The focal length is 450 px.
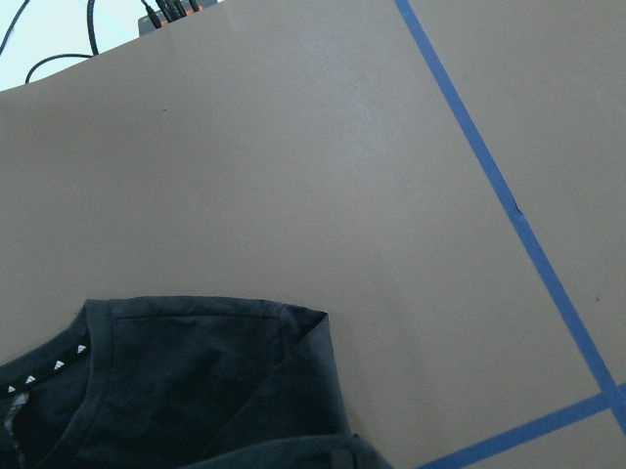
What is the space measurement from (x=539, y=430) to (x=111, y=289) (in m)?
0.312

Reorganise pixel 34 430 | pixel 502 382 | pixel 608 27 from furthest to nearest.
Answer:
pixel 608 27 → pixel 34 430 → pixel 502 382

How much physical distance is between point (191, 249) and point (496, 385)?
0.234 m

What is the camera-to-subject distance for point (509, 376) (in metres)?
0.293

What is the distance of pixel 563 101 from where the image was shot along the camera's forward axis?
33.8cm

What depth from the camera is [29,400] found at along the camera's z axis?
32.7cm

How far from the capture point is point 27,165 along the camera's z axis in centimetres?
38.1

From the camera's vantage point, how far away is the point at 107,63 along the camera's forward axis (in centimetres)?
39.9

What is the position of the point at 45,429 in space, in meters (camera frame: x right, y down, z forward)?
(-0.191, 0.140, 0.320)

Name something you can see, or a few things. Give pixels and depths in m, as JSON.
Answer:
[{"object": "shirt", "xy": [187, 382], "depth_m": 0.316}]

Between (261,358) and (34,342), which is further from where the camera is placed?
(34,342)

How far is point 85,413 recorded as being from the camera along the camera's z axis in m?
0.319

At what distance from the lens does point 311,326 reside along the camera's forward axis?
311 millimetres

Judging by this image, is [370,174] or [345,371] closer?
[345,371]

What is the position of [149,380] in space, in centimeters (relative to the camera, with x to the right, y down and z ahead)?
(-11.7, 10.5, 32.0)

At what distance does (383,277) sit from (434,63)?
0.178 m

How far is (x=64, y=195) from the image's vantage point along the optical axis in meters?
0.369

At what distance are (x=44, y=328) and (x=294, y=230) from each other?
204mm
